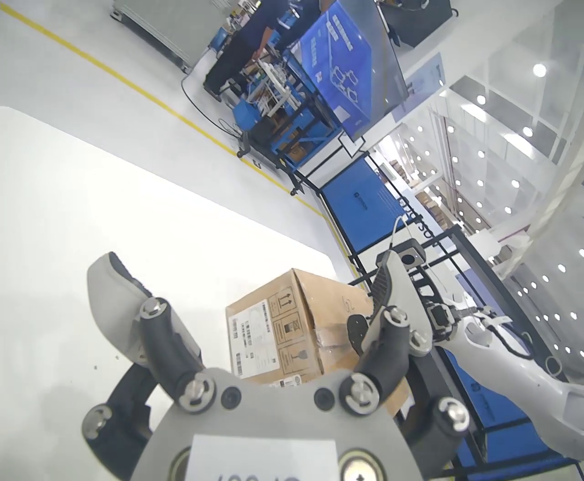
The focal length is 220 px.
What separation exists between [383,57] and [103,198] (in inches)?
112.94

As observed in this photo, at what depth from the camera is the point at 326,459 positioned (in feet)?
0.147

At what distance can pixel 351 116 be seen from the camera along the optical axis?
250.3 centimetres

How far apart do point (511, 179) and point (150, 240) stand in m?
5.800

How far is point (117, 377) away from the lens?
0.233m

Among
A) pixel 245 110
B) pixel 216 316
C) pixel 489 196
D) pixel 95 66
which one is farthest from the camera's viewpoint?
pixel 489 196

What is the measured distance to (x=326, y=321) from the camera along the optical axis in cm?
31.4

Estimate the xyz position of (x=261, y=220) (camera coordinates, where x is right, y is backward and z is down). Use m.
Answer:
(-0.167, -2.042, -0.227)

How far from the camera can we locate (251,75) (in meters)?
2.971

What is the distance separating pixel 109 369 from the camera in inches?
9.11

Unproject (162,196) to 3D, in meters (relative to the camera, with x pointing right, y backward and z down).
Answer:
(-0.224, -0.414, -0.092)

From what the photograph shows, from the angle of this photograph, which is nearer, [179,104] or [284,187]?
[179,104]

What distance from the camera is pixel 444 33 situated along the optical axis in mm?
2415

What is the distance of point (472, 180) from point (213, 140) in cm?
549.7

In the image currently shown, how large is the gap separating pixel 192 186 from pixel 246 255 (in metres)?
1.227

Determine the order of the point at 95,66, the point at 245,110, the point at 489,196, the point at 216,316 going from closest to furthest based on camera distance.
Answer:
the point at 216,316
the point at 95,66
the point at 245,110
the point at 489,196

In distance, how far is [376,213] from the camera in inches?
132.99

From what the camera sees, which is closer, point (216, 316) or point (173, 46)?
point (216, 316)

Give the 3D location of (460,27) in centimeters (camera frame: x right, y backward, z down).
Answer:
(217.6, -229.0, -261.3)

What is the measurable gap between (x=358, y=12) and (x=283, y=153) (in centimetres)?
156.3

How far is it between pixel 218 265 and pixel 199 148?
1798 mm

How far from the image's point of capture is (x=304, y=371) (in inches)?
10.10

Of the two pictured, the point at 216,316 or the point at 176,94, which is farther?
the point at 176,94
